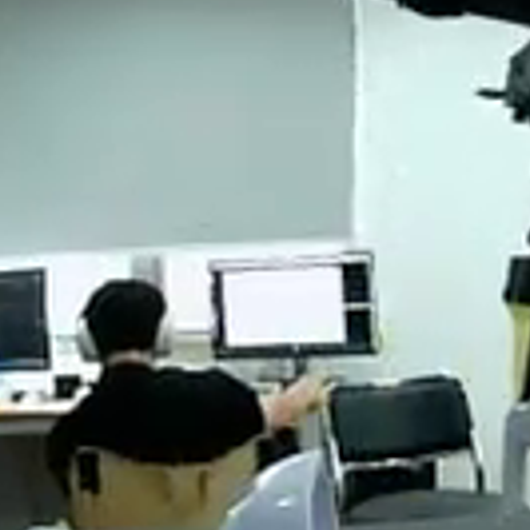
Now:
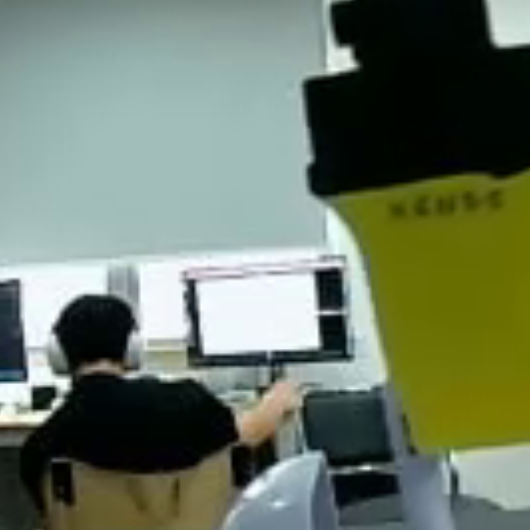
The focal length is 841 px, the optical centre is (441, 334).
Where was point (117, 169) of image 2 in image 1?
[144, 160]
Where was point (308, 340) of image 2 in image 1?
[334, 334]
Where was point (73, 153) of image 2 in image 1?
[100, 143]
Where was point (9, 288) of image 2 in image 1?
[34, 277]
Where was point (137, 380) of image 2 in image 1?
[163, 370]
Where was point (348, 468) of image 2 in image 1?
[373, 462]
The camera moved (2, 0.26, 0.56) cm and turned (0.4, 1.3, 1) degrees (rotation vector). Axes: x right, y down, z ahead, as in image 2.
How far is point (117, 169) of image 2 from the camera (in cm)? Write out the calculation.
Match in image 1: (144, 160)
Lens distortion: too large to triangulate
Depth by eye ≈ 274.7 cm
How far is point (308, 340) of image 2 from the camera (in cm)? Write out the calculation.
Match in image 1: (334, 334)
Lens distortion: small
Without the rotation = (334, 334) rotated by (-0.4, -1.3, -1) degrees = (315, 342)
Disparity in x = 315 - 308 = 7 px, too small to triangulate
Depth by eye ≈ 259.3 cm
